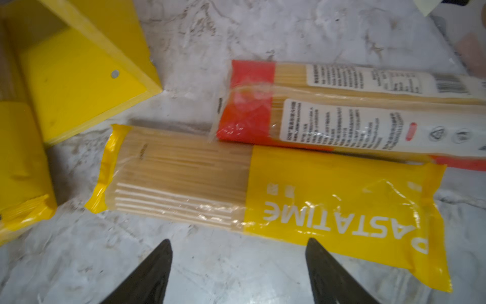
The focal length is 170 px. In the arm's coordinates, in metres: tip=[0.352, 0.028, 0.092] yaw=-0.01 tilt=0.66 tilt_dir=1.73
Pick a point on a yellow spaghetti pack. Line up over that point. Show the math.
Yellow spaghetti pack: pixel (262, 200)
Where the gripper would land: (244, 226)
Gap right in the picture ≈ 0.016 m
Gap up in the picture ≈ 0.020 m
Picture right, in the arm's axes = (cos(yaw), sin(yaw)) = (cos(-0.01), sin(-0.01)) = (1.000, -0.010)
Picture up, in the arm's axes = (-sin(yaw), cos(yaw)) = (0.010, 1.000)
Move = gap right * picture right + gap up * picture up = 0.016 * (1.000, -0.010) + 0.020 * (0.010, 1.000) = (0.016, 0.020) m
Goal = tip + move = (0.352, 0.028) + (0.016, 0.020) = (0.368, 0.048) m
Length of the move = sqrt(0.016^2 + 0.020^2) = 0.026 m
Lined up to begin with (within 0.02 m)? 0.026 >= 0.02, so no
